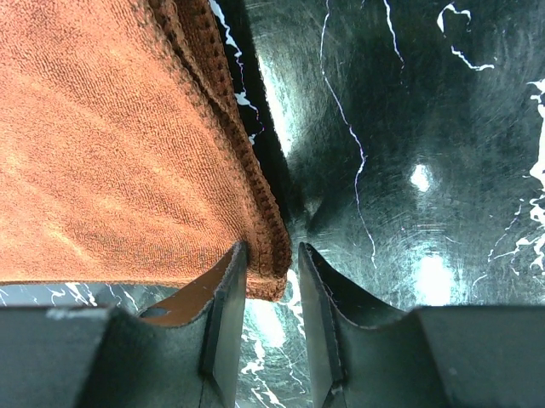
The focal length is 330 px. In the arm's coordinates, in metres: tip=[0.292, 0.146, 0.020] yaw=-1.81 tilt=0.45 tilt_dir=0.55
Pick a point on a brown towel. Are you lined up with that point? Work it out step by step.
Brown towel: at (133, 182)
Going straight down, the gripper lands at: (271, 251)
Gap right in the image ≈ -0.068 m
Gap up in the image ≈ 0.024 m
Image right, in the arm's axes = (cos(yaw), sin(yaw)) = (cos(-1.81), sin(-1.81)) = (-0.237, -0.972)
Image up, in the arm's axes = (-sin(yaw), cos(yaw)) = (0.972, -0.237)
Move = gap right × image right + gap up × image up = -0.068 × (-0.237, -0.972) + 0.024 × (0.972, -0.237) = (0.039, 0.060) m
Goal = tip + move = (0.292, 0.146) + (0.039, 0.060) = (0.331, 0.206) m
Length of the move = √(0.039² + 0.060²) = 0.072 m
Lined up (within 0.02 m)? 0.072 ≥ 0.02, so no
